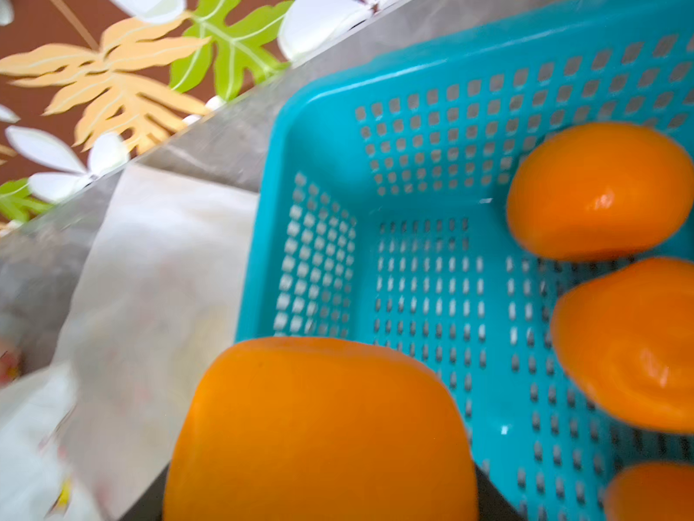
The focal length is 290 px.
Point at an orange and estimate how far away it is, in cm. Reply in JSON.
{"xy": [602, 194], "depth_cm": 14.2}
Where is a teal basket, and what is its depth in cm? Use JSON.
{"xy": [387, 259], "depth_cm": 23.8}
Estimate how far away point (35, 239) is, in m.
0.497
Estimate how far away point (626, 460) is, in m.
0.157
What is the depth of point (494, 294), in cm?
20.2
